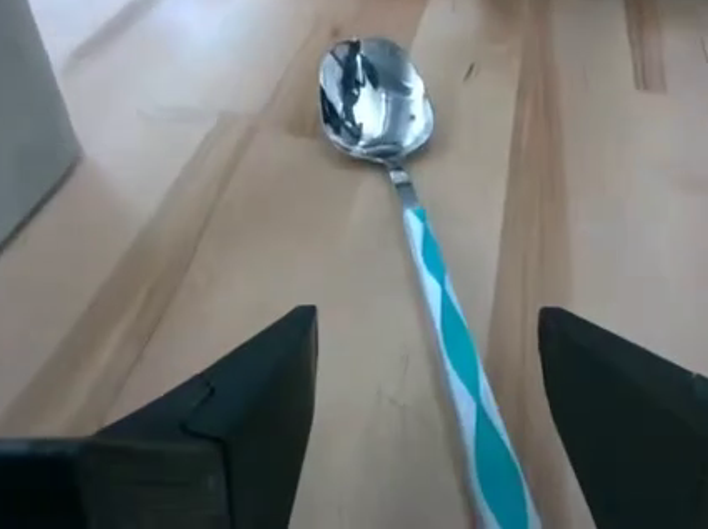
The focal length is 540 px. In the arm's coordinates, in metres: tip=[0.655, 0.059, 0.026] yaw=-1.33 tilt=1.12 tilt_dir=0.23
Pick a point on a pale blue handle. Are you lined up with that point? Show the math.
Pale blue handle: pixel (497, 478)
Going straight down, the gripper lands at: (424, 378)
Offset right in the picture ≈ 0.013 m
Offset up in the picture ≈ -0.022 m
Picture right, in the arm's axes = (cos(yaw), sin(yaw)) = (cos(-1.33), sin(-1.33)) = (0.238, -0.971)
Picture up, in the arm's axes = (-sin(yaw), cos(yaw)) = (0.971, 0.238)
Move = offset right · picture right + offset up · picture up = 0.013 · (0.238, -0.971) + (-0.022) · (0.971, 0.238) = (-0.018, -0.018) m
Target = tip + move = (0.655, 0.059) + (-0.018, -0.018) = (0.637, 0.041) m
Distance to move = √((-0.018)² + (-0.018)²) = 0.025 m
Lined up (within 0.02 m)? 0.025 ≥ 0.02, so no
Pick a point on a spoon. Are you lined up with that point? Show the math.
Spoon: pixel (378, 118)
Going straight down, the gripper lands at: (424, 378)
Offset right in the picture ≈ -0.011 m
Offset up in the picture ≈ 0.082 m
Picture right, in the arm's axes = (cos(yaw), sin(yaw)) = (cos(-1.33), sin(-1.33)) = (0.238, -0.971)
Picture up, in the arm's axes = (-sin(yaw), cos(yaw)) = (0.971, 0.238)
Move = offset right · picture right + offset up · picture up = -0.011 · (0.238, -0.971) + 0.082 · (0.971, 0.238) = (0.077, 0.030) m
Target = tip + move = (0.655, 0.059) + (0.077, 0.030) = (0.732, 0.089) m
Distance to move = √(0.077² + 0.030²) = 0.083 m
Lined up (within 0.02 m)? 0.083 ≥ 0.02, so no
